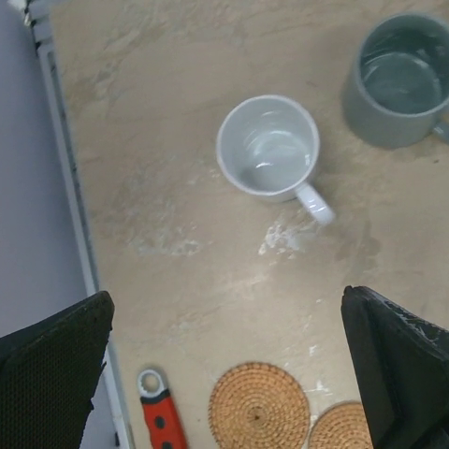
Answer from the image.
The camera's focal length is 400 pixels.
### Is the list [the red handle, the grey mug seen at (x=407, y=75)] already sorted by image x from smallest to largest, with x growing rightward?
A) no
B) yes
B

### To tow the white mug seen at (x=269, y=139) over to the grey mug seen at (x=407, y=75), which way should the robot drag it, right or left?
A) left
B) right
B

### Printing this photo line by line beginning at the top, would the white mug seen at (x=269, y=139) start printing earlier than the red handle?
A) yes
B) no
A

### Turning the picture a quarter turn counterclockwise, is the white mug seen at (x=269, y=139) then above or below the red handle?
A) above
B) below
A

